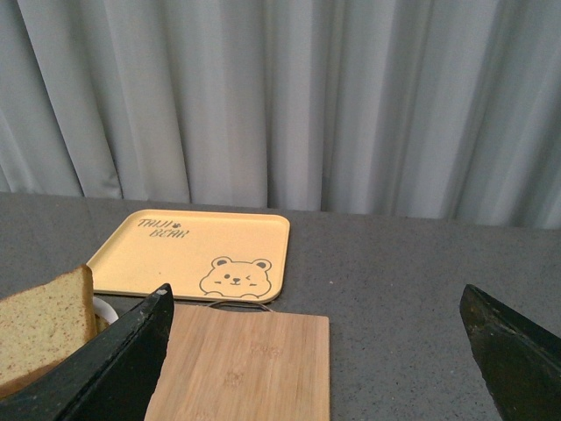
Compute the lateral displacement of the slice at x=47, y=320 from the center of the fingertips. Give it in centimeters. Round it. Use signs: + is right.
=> -25
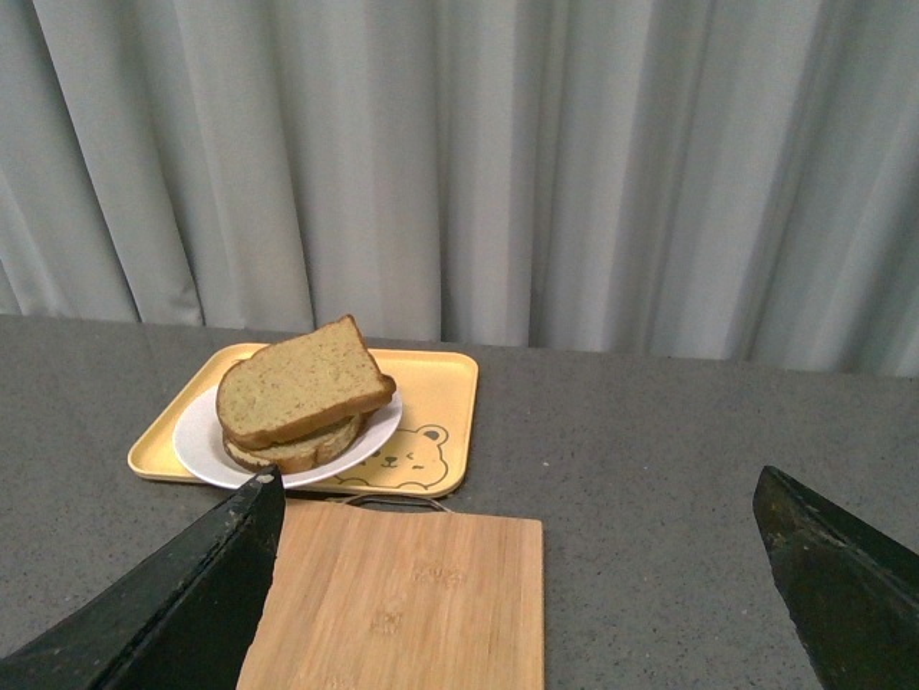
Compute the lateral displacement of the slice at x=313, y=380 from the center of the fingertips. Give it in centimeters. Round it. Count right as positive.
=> -14
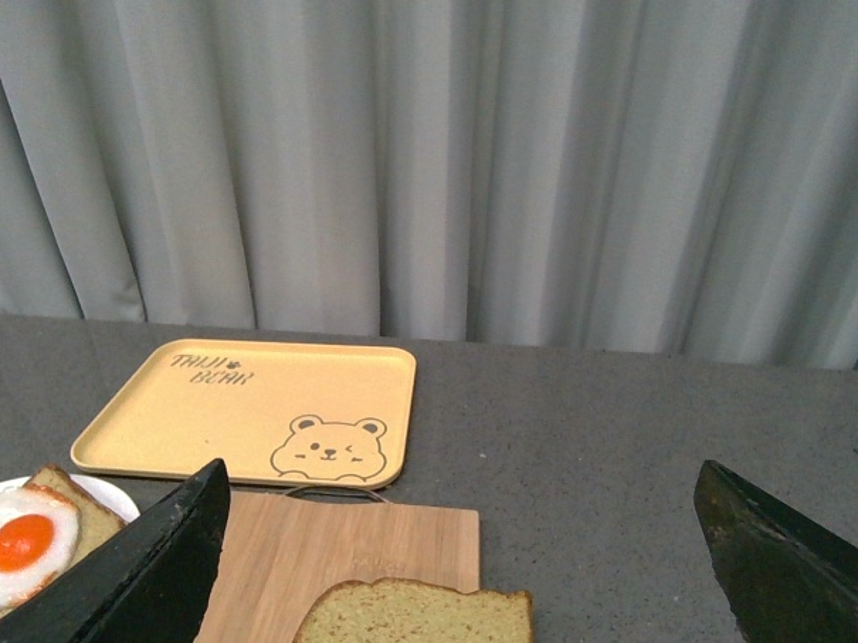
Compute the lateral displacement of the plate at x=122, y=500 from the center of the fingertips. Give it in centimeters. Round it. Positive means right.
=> -23
